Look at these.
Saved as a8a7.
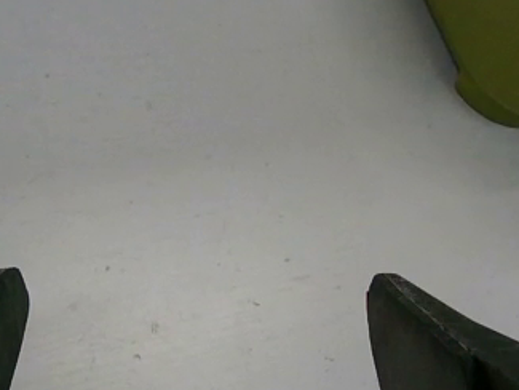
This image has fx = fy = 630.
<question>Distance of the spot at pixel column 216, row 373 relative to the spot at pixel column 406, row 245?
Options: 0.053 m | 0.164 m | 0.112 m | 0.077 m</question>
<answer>0.164 m</answer>
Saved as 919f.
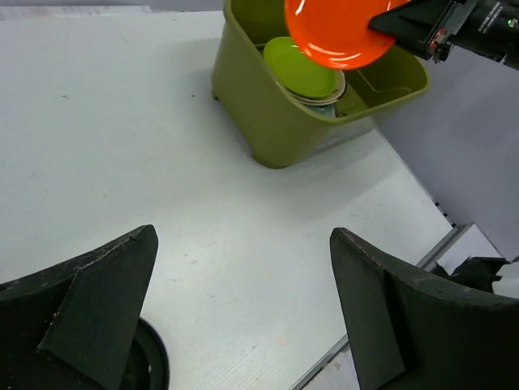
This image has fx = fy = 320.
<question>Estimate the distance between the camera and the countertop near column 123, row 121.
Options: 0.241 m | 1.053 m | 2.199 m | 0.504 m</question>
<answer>0.504 m</answer>
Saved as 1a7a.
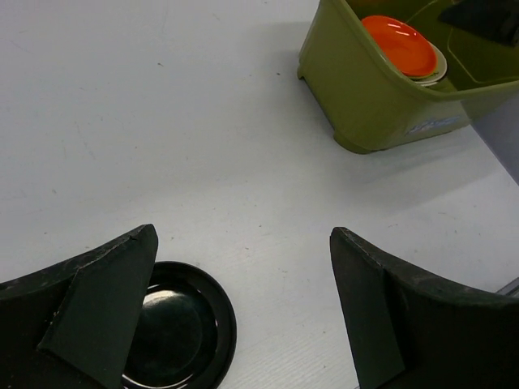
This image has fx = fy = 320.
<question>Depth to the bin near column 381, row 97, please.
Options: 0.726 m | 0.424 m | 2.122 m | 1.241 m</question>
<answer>0.424 m</answer>
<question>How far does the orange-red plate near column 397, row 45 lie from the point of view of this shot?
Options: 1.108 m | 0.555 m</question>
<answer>0.555 m</answer>
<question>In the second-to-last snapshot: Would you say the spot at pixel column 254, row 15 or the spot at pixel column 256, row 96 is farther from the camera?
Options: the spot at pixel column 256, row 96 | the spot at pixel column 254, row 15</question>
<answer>the spot at pixel column 254, row 15</answer>
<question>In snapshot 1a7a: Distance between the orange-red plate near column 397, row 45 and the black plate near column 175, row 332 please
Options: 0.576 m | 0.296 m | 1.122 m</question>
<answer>0.576 m</answer>
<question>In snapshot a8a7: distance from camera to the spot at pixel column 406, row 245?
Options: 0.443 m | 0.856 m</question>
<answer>0.443 m</answer>
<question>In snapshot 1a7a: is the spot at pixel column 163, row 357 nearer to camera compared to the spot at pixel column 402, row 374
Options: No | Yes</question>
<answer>No</answer>
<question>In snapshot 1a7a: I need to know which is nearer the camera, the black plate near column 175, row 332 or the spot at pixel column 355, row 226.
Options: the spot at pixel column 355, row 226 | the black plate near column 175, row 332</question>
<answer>the black plate near column 175, row 332</answer>
